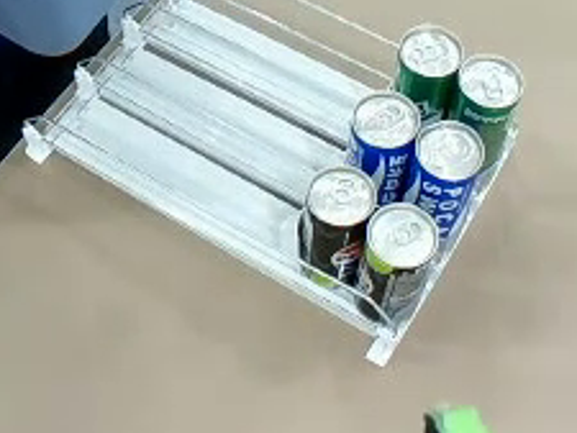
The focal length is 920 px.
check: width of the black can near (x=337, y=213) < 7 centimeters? yep
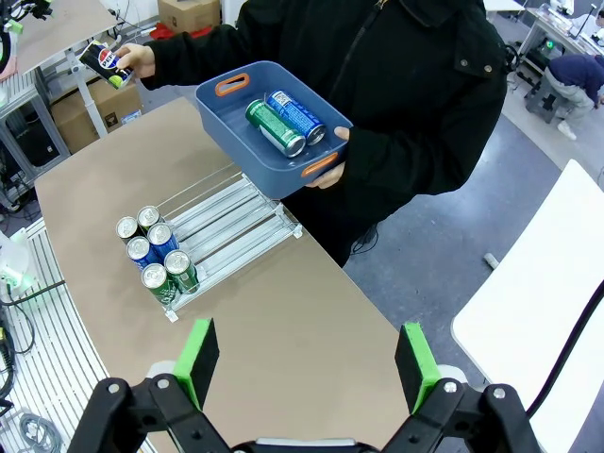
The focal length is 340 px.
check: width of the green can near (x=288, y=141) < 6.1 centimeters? yep
